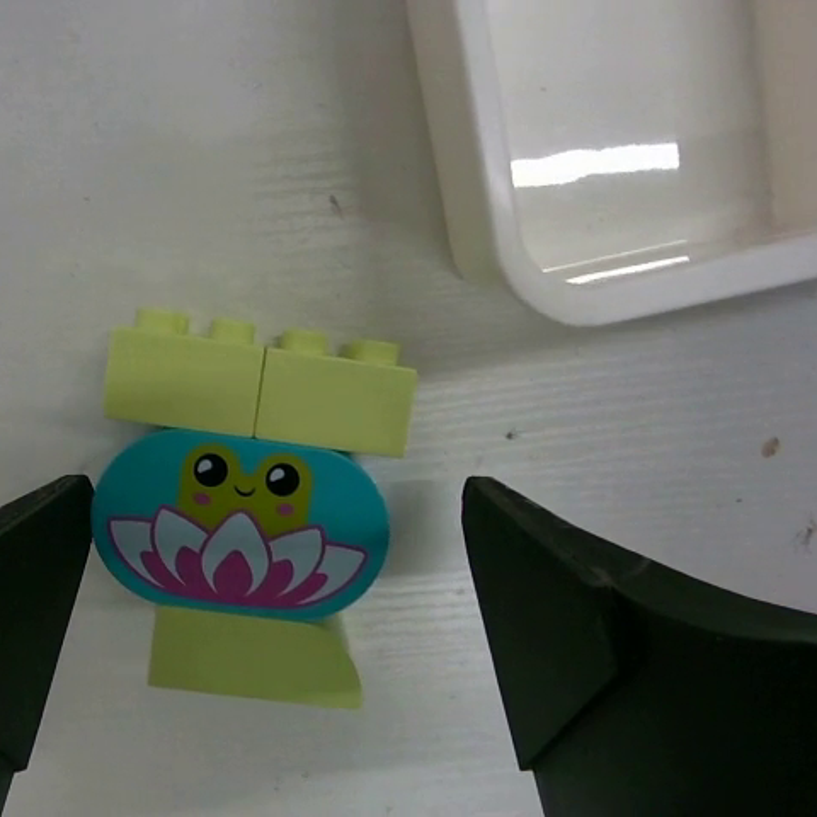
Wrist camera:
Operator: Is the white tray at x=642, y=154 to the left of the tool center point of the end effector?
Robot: No
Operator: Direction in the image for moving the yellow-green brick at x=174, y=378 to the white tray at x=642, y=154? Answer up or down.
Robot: up
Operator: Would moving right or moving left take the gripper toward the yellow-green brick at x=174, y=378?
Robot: left
